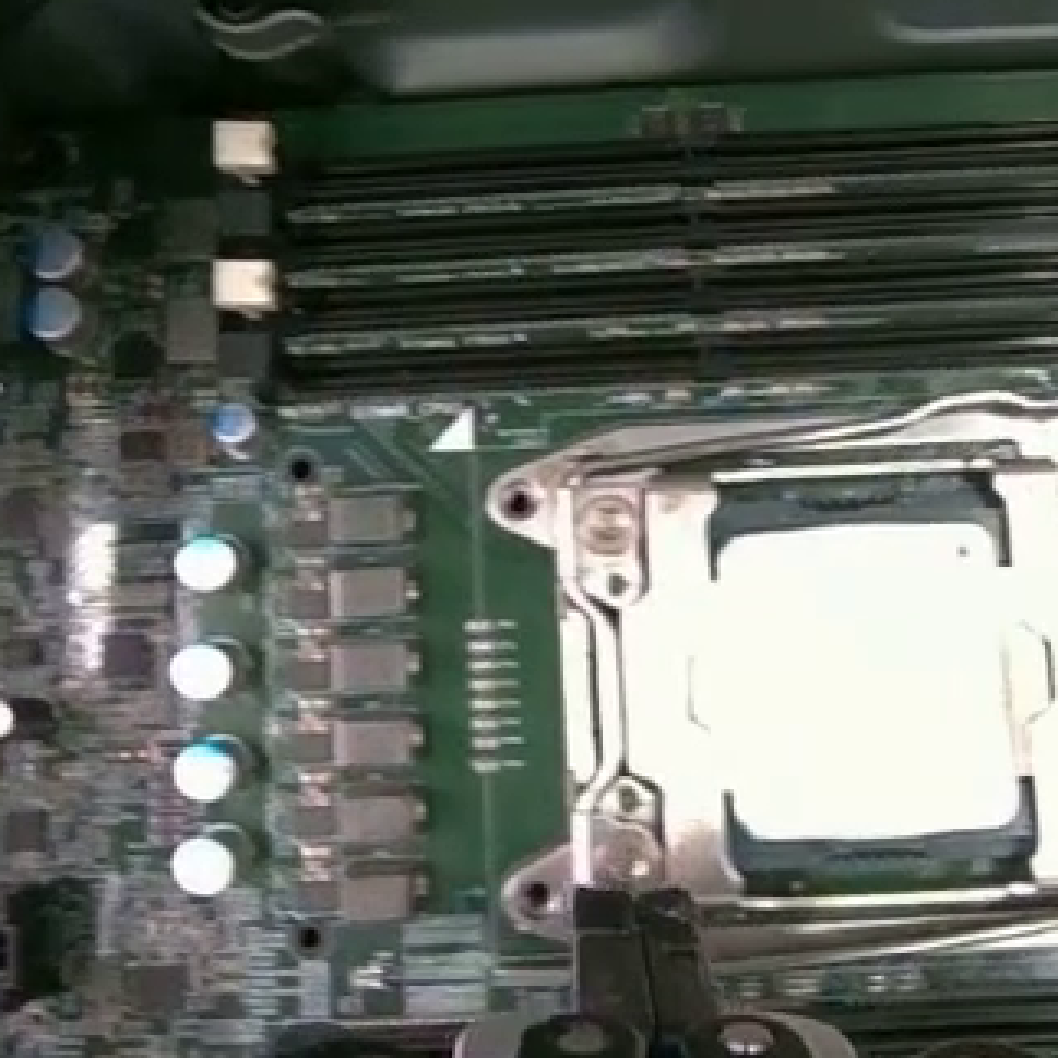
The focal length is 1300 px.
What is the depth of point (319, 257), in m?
0.192
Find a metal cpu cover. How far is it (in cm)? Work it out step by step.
Location: (876, 673)
Opposite edges: (858, 419), (879, 910)
Size in the image = √((879 - 858)² + (910 - 419)²) = 491 px
Actual size ≈ 6.8 cm
Depth = focal length × actual size / size in the image = 1300 × 6.8 / 491 = 18.0 cm
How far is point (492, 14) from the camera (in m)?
0.186
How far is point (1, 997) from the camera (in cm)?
17.0
